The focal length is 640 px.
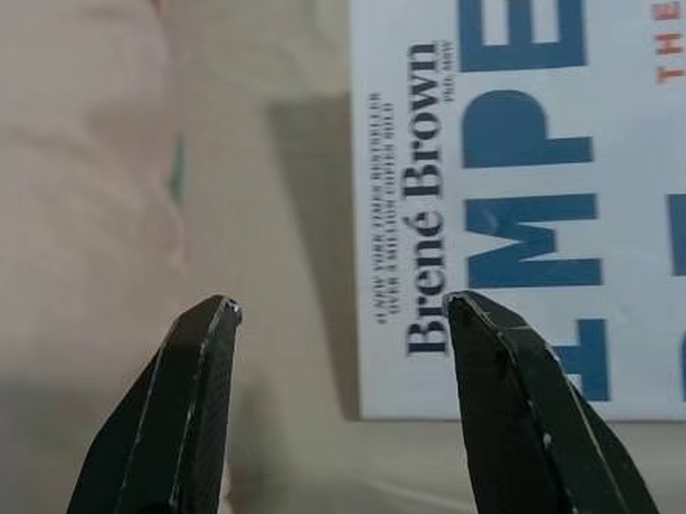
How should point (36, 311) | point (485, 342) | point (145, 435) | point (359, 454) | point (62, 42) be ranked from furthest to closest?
1. point (359, 454)
2. point (62, 42)
3. point (36, 311)
4. point (485, 342)
5. point (145, 435)

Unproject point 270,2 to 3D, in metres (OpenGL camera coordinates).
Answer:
(-0.036, 0.125, -0.304)

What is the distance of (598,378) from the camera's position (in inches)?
7.85

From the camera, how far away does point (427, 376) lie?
8.17 inches

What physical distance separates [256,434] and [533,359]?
0.152 m

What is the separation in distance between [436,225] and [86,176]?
0.364 ft

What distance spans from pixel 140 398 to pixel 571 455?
0.173 feet

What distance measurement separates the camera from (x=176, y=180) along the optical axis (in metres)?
0.241

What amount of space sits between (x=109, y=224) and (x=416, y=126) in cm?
10.3

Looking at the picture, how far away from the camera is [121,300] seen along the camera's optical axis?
0.585 ft

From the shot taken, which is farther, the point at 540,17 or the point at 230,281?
the point at 230,281

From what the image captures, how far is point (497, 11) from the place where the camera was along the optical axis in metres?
0.209

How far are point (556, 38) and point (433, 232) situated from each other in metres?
0.076

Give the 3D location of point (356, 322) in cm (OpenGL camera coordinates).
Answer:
(0.5, -2.3, -22.7)

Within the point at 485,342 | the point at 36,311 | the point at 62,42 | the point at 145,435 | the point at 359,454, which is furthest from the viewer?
the point at 359,454

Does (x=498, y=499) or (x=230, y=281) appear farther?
(x=230, y=281)

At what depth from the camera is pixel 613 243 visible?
7.95 inches

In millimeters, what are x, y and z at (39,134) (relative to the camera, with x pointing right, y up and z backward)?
(-86, 35, -171)

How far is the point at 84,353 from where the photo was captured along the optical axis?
0.162 metres

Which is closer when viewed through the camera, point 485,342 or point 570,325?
point 485,342

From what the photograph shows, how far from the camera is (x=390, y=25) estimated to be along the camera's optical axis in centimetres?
20.7

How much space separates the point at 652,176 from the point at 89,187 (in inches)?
6.86

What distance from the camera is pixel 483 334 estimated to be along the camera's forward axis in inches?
3.79
